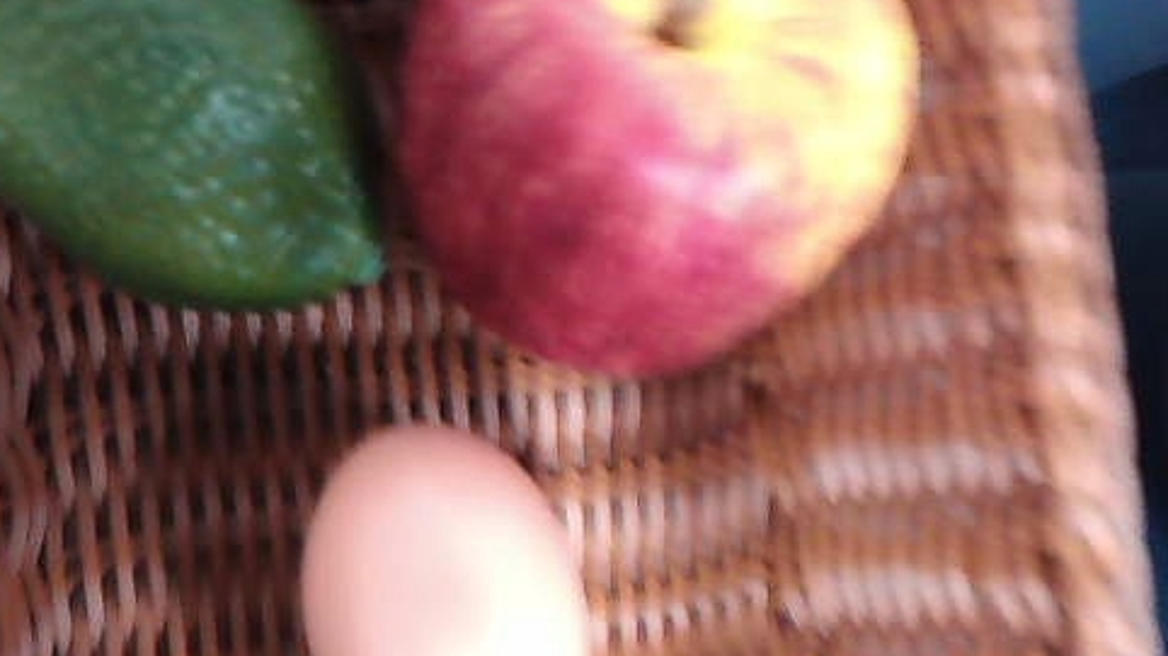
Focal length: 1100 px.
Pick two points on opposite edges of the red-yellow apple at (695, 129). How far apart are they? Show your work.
Physical span ≈ 6.8 cm
Endpoints: (403, 129), (909, 129)
Apparent span = 909 - 403 = 506 px
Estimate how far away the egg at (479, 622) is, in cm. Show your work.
Physical span ≈ 4.3 cm
Endpoints: (304, 622), (587, 622)
Apparent span = 587 - 304 = 283 px
Distance from the camera = focal length × physical span / apparent span = 1100 × 4.3 / 283 = 16.7 cm
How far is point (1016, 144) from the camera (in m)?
0.163
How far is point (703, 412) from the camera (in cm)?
20.7
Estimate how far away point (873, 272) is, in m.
0.185
